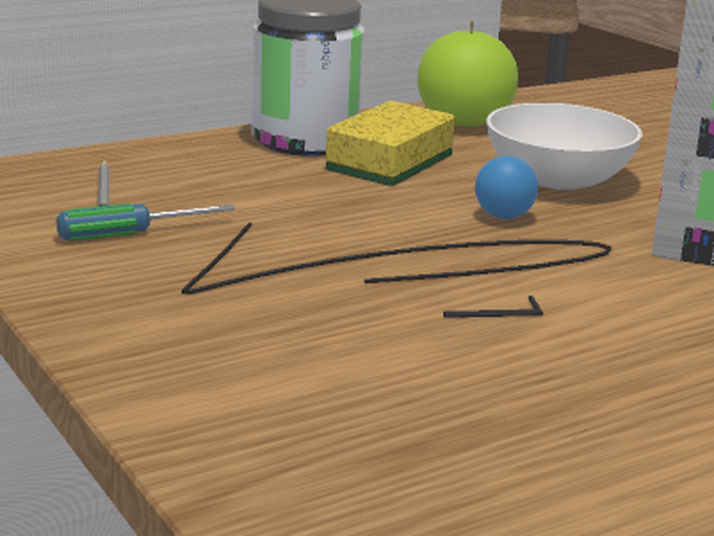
For the bowl at (567, 134) versus the screwdriver at (116, 219), the deeper object is the bowl.
For the jar at (305, 68) versus pixel (365, 73), the deeper object is pixel (365, 73).
For pixel (95, 417) versus the sponge at (389, 143), the deeper object is the sponge at (389, 143).
